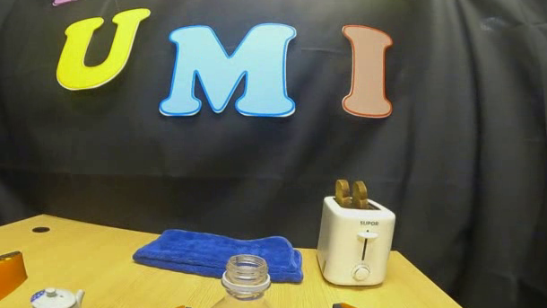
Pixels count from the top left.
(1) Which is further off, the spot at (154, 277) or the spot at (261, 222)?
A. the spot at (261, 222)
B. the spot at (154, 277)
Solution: A
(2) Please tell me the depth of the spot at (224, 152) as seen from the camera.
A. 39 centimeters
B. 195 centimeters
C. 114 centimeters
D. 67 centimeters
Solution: D
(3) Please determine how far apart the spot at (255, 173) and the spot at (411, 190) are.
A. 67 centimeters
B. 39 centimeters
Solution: B
